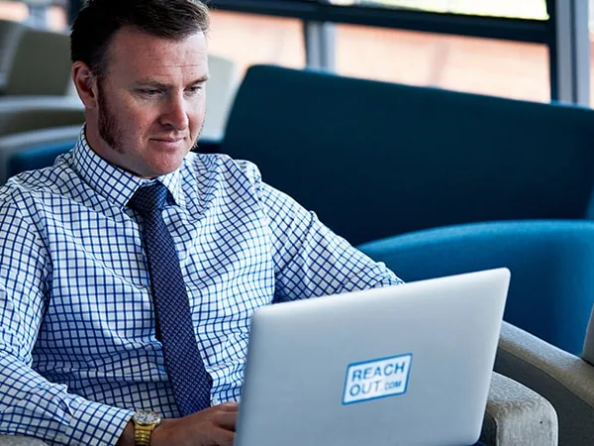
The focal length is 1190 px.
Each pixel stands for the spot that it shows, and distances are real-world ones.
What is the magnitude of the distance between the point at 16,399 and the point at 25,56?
3694 mm

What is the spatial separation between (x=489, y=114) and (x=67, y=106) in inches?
85.7

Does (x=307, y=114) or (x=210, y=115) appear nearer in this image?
(x=307, y=114)

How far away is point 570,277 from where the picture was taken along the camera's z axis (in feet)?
9.43

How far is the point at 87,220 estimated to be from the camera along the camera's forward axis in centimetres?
205

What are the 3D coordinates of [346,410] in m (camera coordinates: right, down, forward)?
(0.07, 0.25, 1.58)

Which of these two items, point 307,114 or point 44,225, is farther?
point 307,114

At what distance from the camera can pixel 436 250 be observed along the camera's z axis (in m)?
2.74

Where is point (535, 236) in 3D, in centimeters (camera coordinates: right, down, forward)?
(56, 3, 281)

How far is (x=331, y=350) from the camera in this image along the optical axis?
5.02 ft

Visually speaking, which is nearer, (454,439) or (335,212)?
(454,439)

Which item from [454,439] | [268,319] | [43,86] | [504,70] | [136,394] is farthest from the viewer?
[43,86]

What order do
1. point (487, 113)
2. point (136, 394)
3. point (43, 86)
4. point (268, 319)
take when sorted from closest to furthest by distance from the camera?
point (268, 319) → point (136, 394) → point (487, 113) → point (43, 86)

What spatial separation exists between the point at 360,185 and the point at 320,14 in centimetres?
158

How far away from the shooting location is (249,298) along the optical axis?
7.16 ft

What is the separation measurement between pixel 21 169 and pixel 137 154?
222 centimetres

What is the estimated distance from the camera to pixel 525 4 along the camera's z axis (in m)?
3.94

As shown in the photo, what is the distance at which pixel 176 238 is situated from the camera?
2.13 meters

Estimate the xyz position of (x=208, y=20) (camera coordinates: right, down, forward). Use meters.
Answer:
(-0.16, -0.36, 2.10)

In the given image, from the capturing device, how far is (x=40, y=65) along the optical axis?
5169 millimetres

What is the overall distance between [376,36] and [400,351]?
3.29 metres

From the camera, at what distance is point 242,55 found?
5.70 m

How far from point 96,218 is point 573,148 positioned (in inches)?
53.6
